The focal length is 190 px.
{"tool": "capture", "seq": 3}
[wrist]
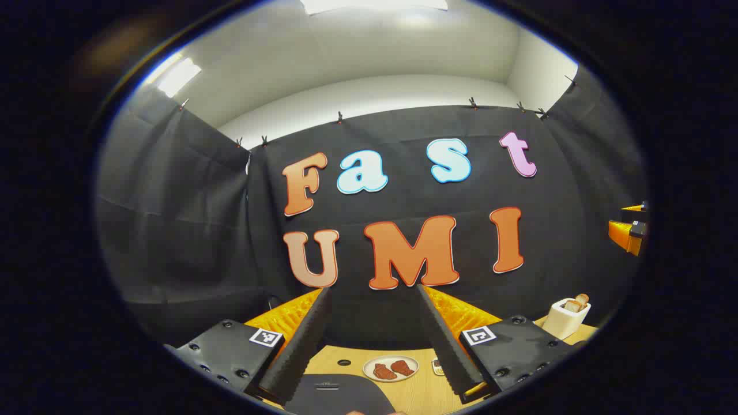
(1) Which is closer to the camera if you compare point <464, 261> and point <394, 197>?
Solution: Point <464, 261>.
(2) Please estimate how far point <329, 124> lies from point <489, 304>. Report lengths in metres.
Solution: Approx. 1.344 meters.
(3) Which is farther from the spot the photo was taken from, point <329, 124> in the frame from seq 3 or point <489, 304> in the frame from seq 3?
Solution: Point <329, 124> in the frame from seq 3.
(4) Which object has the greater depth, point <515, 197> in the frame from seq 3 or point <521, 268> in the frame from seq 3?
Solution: Point <515, 197> in the frame from seq 3.
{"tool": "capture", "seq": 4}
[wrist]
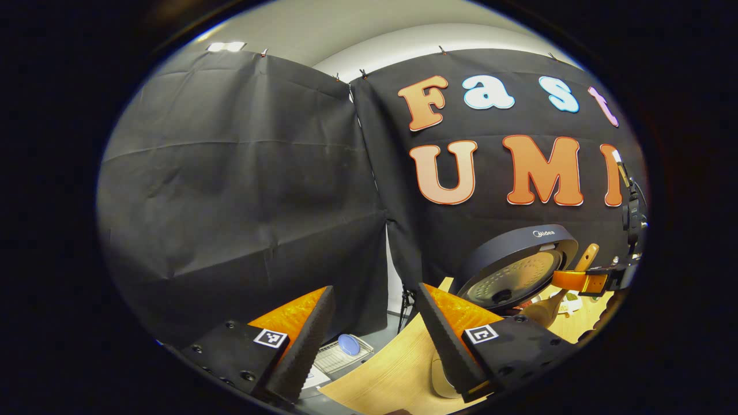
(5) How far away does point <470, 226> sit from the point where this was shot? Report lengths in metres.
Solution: Approx. 0.753 meters.
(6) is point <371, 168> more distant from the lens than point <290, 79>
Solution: Yes.
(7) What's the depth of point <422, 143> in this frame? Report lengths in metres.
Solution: Approx. 0.848 meters.
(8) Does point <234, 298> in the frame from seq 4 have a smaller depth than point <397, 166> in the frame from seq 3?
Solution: Yes.
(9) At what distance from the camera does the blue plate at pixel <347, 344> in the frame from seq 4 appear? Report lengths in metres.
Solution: Approx. 0.869 meters.
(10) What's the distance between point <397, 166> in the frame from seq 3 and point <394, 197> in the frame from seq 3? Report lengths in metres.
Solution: Approx. 0.172 meters.
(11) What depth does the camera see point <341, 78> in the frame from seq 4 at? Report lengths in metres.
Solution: Approx. 1.050 meters.
